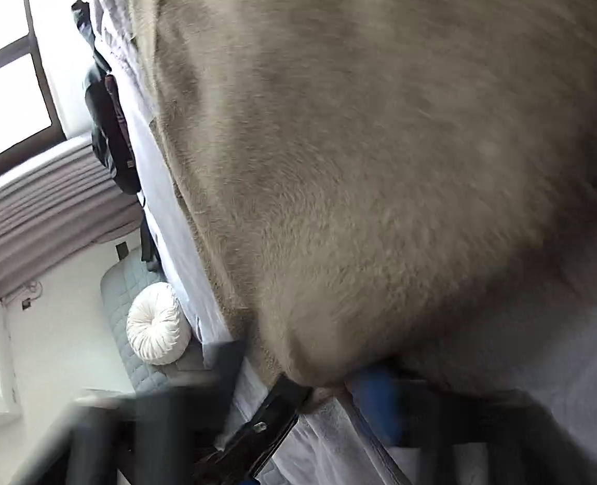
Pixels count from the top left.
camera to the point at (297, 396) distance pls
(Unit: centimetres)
about 15.8 centimetres

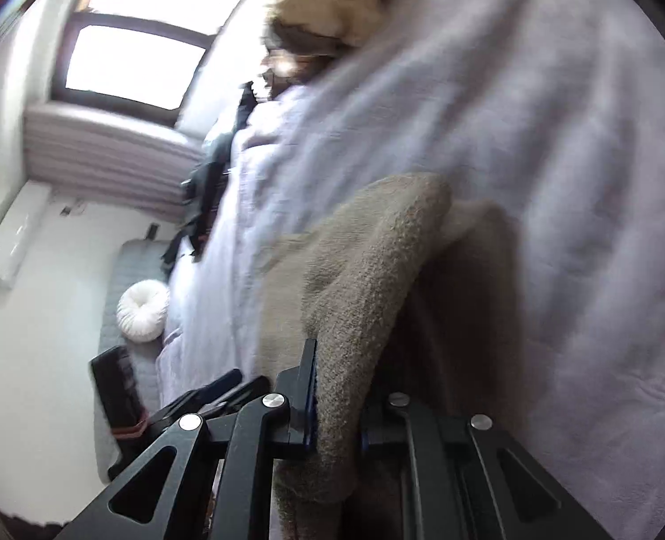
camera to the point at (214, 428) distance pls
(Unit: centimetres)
about 7.0 centimetres

